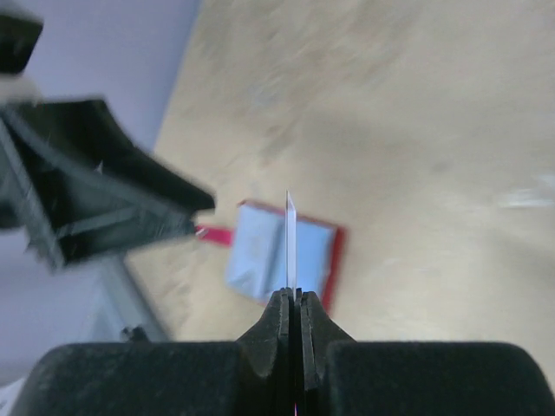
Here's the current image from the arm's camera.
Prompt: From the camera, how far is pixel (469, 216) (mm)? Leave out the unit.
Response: 261

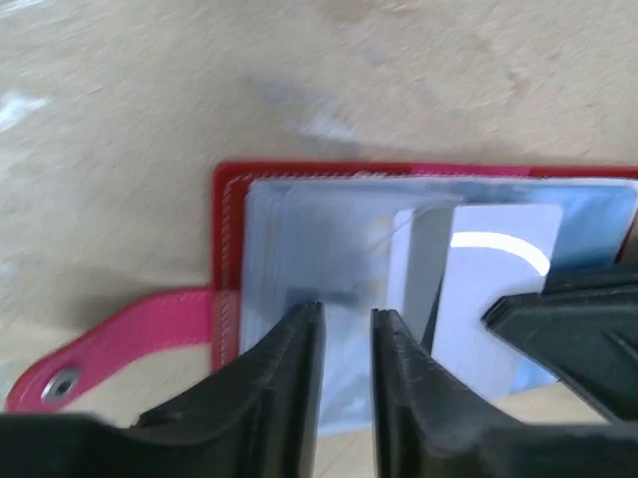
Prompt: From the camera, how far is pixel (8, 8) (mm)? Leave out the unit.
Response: 114

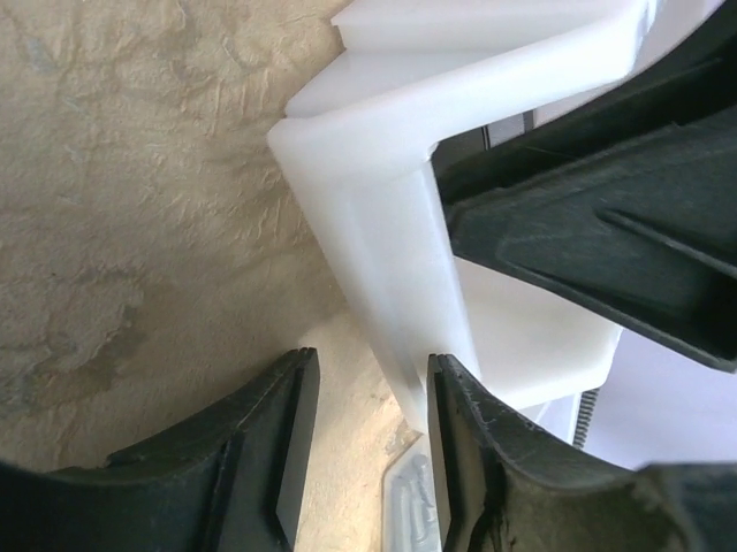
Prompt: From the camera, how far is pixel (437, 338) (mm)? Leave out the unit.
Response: 134

